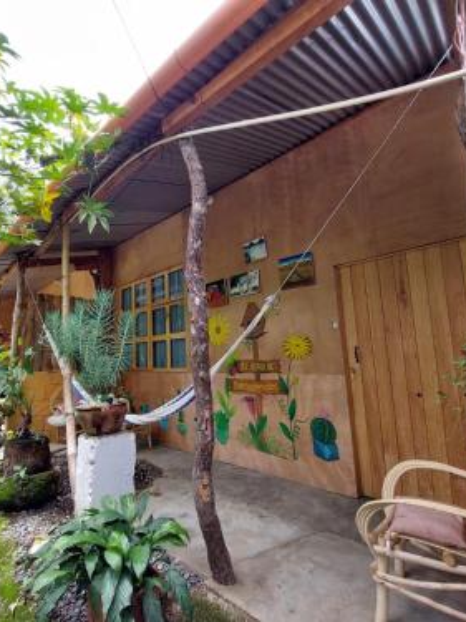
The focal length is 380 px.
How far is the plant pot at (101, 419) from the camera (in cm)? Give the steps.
Endpoints: (75, 417), (127, 411)
Real span ≈ 34.9 cm
Apparent span = √((127 − 75)² + (417 − 411)²) = 52 px
Distance from the camera = focal length × real span / apparent span = 380 × 34.9 / 52 = 255.0 cm
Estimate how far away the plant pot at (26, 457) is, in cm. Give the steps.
Endpoints: (1, 456), (51, 456)
Real span ≈ 37.9 cm
Apparent span = 51 − 1 = 50 px
Distance from the camera = focal length × real span / apparent span = 380 × 37.9 / 50 = 288.0 cm
